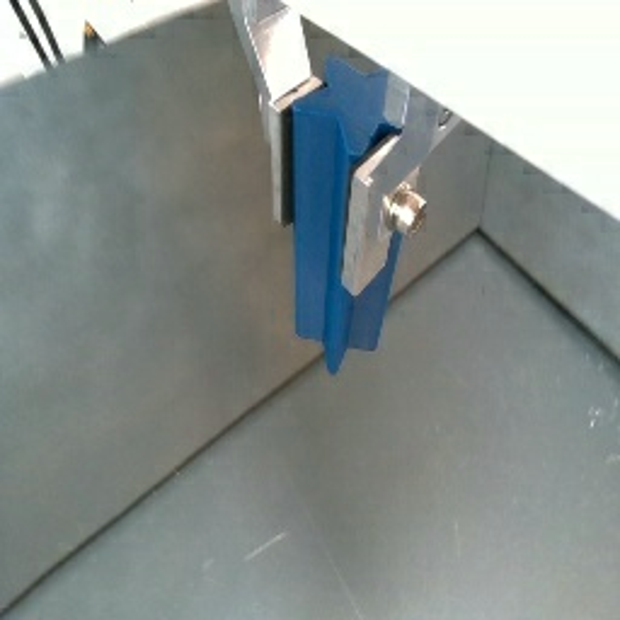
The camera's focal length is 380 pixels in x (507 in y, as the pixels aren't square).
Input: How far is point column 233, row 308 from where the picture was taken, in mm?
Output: 276 millimeters
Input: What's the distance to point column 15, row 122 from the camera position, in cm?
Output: 21.6 centimeters
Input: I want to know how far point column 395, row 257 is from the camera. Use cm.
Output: 15.9 centimeters
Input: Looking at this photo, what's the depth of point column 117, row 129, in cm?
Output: 23.7 centimeters
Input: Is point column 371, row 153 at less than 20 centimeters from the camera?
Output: yes
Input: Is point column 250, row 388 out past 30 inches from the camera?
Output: no
